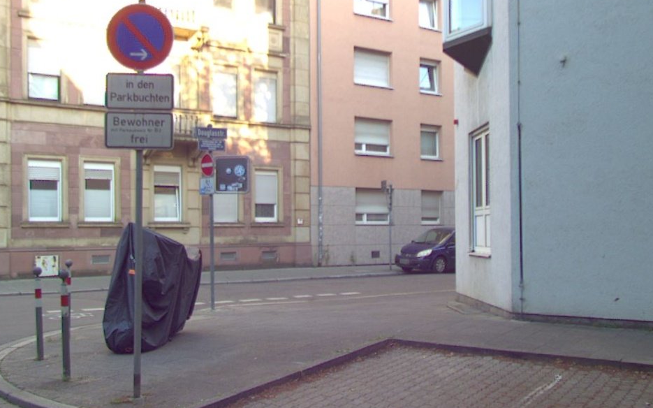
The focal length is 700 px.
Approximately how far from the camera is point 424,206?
29865 millimetres

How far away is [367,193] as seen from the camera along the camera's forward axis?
28.0 meters

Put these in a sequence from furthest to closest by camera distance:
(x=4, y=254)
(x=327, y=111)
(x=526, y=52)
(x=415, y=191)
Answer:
(x=415, y=191)
(x=327, y=111)
(x=4, y=254)
(x=526, y=52)

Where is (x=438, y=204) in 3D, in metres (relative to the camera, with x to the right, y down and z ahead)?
(4.80, 0.03, 30.31)

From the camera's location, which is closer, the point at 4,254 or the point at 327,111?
the point at 4,254

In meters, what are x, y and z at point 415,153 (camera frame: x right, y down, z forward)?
(3.71, -2.03, 29.35)

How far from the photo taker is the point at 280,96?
25.6 meters

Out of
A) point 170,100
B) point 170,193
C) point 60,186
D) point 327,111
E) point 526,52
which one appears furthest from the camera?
point 327,111

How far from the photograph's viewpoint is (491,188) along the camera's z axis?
11313 millimetres

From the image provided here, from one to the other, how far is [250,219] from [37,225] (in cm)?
735

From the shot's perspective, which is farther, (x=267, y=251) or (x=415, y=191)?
(x=415, y=191)

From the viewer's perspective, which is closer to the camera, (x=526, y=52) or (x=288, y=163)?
(x=526, y=52)

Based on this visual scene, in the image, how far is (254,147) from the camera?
81.6ft

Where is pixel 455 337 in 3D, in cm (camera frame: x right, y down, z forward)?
(160, 161, 877)

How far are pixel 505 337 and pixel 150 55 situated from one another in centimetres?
531

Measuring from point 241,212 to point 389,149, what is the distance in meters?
7.43

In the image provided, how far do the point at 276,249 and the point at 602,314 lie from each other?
16.5 metres

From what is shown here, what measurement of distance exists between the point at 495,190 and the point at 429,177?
18.7 m

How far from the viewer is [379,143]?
93.7 ft

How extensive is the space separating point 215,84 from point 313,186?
17.1 feet

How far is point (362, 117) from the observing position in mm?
27824

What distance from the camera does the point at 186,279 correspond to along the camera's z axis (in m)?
9.25

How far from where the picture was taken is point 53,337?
32.2 ft
